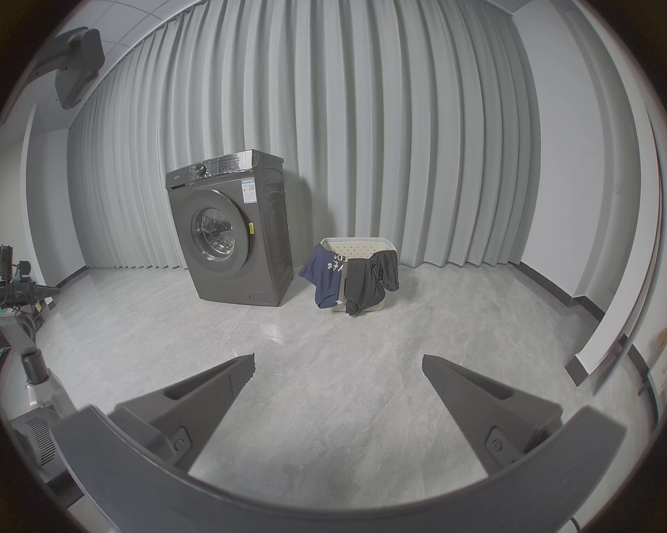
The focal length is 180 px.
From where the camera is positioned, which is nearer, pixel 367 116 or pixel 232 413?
pixel 232 413

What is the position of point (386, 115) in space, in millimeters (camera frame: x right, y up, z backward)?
(365, 1057, -1014)

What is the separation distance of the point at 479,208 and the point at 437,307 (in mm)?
978

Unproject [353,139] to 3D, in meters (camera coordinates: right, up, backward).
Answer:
(0.131, 0.867, -1.080)

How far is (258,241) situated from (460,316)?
46.02 inches

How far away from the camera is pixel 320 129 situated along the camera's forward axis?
106.2 cm

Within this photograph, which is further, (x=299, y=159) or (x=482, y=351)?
(x=299, y=159)

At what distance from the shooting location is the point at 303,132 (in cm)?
106.2

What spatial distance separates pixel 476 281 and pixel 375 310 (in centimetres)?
94.4

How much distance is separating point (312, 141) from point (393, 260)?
94.0 centimetres

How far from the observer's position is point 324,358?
71.7 cm

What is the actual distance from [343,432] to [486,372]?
631 mm

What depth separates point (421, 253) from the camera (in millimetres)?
1430

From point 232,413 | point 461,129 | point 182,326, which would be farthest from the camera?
point 461,129

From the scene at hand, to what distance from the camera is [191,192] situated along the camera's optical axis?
0.743 m

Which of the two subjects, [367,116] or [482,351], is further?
[367,116]

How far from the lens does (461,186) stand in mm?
1182

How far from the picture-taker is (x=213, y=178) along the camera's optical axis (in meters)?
0.711

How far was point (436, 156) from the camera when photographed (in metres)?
1.113

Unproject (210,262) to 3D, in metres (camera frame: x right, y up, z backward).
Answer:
(-0.708, 0.018, -0.913)

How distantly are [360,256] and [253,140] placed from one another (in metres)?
1.102

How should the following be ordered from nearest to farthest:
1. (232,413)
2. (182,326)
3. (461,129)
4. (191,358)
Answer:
(232,413)
(191,358)
(182,326)
(461,129)

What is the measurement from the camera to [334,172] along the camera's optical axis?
120.5 cm
